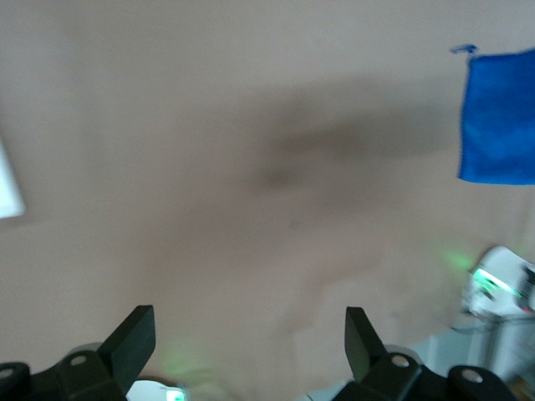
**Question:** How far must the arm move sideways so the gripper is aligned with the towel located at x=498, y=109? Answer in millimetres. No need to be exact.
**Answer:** Right 273 mm.

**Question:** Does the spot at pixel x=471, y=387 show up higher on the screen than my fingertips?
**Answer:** No.

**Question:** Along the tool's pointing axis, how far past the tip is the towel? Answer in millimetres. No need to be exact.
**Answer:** Roughly 220 mm.

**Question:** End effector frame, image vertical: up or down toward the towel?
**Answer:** Up.

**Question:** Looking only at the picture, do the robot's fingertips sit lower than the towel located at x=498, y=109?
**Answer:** Yes.

